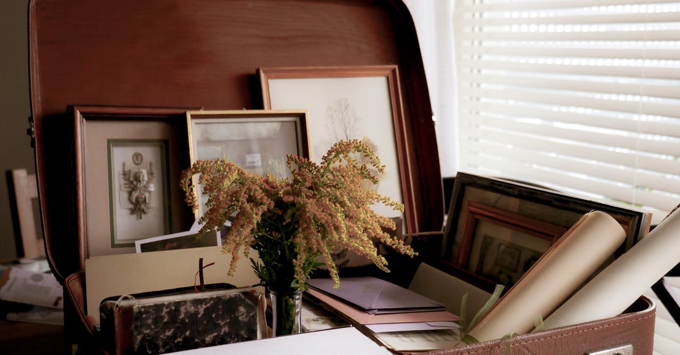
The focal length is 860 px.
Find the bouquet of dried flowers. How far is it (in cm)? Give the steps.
Pixel: (297, 213)
Opposite edges: (187, 201), (401, 209)
Size in the image = sqrt((401 - 187)**2 + (209 - 201)**2) = 214 px
Actual size ~ 21.6 cm
Distance from the camera = focal length * actual size / size in the image = 860 * 21.6 / 214 = 86.8 cm
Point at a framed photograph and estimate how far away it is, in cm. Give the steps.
Pixel: (514, 227)
Opposite edges: (445, 233), (647, 213)
Size in the image = sqrt((647 - 445)**2 + (233 - 213)**2) = 203 px
Actual size ~ 25.7 cm
Distance from the camera = focal length * actual size / size in the image = 860 * 25.7 / 203 = 108.9 cm
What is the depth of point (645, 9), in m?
1.28
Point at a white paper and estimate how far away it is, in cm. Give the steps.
Pixel: (301, 345)
Opposite edges: (173, 353), (389, 351)
Size in the image = sqrt((389 - 173)**2 + (353 - 351)**2) = 216 px
Actual size ~ 20.9 cm
Distance from the camera = focal length * actual size / size in the image = 860 * 20.9 / 216 = 83.2 cm
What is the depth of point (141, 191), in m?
1.10
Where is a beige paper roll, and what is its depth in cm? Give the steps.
Pixel: (553, 276)
Opposite edges: (478, 340), (615, 220)
Size in the image = sqrt((615 - 478)**2 + (340 - 220)**2) = 182 px
Actual size ~ 19.8 cm
Distance from the camera = focal length * actual size / size in the image = 860 * 19.8 / 182 = 93.6 cm
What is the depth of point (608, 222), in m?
0.93
